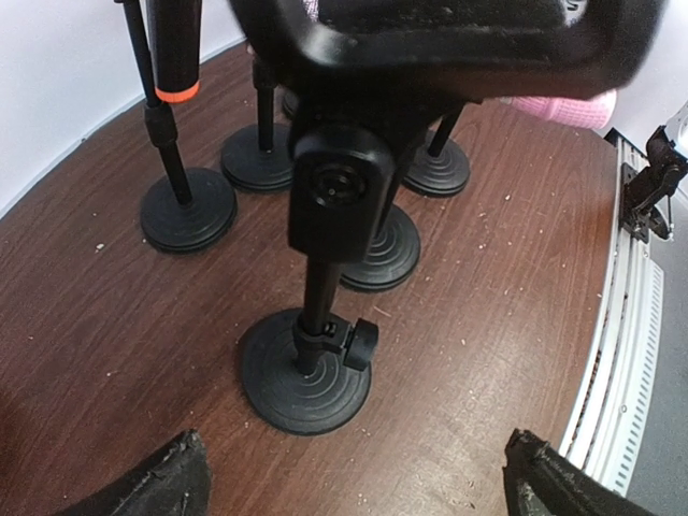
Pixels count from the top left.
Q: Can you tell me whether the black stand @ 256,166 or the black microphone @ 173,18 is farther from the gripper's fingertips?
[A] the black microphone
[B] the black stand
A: [B]
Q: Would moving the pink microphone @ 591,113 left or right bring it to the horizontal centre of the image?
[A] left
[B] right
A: [A]
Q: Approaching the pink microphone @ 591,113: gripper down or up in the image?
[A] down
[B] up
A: [B]
